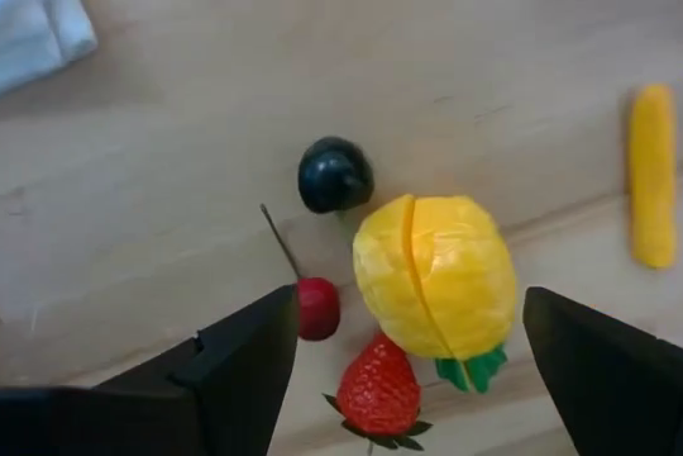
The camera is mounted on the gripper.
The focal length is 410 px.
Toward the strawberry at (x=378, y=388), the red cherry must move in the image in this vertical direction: down.
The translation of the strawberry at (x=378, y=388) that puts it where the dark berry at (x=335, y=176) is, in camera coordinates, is 14 mm left, 74 mm up and 19 mm back.
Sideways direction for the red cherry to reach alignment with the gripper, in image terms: right.
